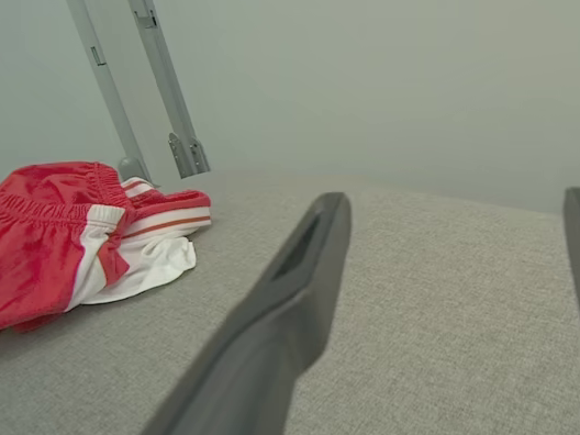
estimated 3D distance, the spot at pixel [208, 115] to the spot at pixel [97, 85] ... 20 cm
the spot at pixel [437, 371] / the spot at pixel [26, 212] distance ... 33 cm
range to the spot at pixel [208, 115] ... 118 cm
